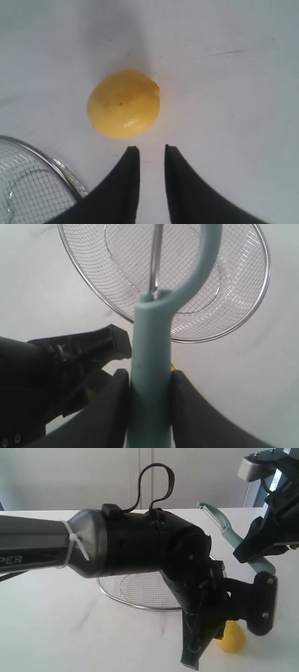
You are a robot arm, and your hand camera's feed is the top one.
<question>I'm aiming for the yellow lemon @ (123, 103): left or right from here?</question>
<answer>left</answer>
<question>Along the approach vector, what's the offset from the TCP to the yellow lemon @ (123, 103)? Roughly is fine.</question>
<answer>about 5 centimetres</answer>
